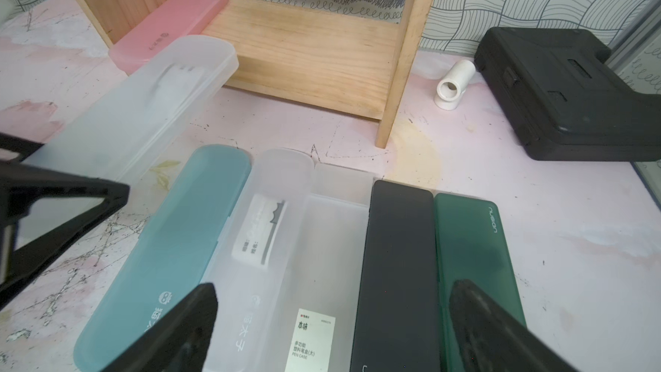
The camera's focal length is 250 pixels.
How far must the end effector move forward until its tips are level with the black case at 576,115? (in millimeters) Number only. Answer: 240
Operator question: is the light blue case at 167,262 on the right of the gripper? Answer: No.
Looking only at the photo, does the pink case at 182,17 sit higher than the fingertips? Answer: Yes.
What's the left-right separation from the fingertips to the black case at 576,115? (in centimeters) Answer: right by 30.6
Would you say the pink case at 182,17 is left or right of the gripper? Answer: left
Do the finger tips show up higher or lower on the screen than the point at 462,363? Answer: Higher.
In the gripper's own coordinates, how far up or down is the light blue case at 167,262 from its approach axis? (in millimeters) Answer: down by 111
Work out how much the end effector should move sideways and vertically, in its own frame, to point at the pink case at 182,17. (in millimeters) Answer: left by 222, up by 88
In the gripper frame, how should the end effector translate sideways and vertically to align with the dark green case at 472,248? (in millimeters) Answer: right by 141, down by 106
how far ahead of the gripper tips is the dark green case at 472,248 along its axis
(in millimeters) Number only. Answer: 124
